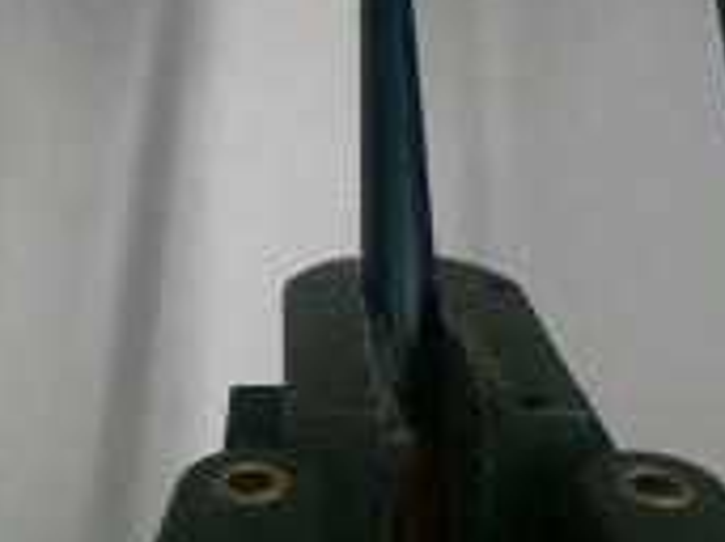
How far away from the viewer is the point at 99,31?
0.685 ft

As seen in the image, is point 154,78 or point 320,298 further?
point 154,78

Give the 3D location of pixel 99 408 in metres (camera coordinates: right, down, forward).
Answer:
(-0.052, 0.027, 0.180)

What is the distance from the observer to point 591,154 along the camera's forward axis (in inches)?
8.73

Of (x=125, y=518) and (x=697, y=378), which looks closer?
(x=125, y=518)

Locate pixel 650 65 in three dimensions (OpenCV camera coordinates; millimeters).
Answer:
(72, -51, 234)

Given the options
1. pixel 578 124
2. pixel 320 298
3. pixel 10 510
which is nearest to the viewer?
pixel 320 298

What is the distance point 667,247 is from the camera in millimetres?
217

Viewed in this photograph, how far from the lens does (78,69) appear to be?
204 millimetres

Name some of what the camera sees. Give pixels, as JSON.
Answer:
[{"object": "thin dark pen", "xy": [392, 91]}]

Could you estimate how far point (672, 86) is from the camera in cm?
23.3

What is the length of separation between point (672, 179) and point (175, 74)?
0.119m

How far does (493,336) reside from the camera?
0.091 meters

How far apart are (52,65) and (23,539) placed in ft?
0.338

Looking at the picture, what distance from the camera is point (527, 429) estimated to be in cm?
7.8

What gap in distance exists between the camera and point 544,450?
7.9 centimetres

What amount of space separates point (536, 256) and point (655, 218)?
0.032 metres

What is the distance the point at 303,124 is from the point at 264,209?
23 mm
